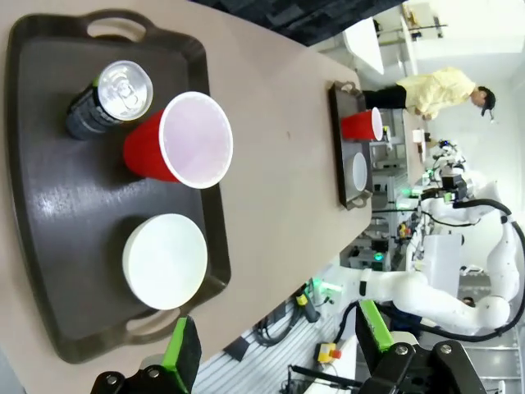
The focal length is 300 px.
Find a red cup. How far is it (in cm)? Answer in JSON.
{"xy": [363, 125], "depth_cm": 79.7}
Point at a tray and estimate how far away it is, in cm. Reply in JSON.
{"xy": [79, 201], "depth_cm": 28.6}
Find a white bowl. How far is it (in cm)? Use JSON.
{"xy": [165, 256], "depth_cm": 33.5}
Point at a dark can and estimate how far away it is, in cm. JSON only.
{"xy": [117, 98], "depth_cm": 21.1}
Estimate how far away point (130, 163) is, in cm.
31.8
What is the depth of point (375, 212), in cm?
248.2
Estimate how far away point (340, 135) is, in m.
0.819
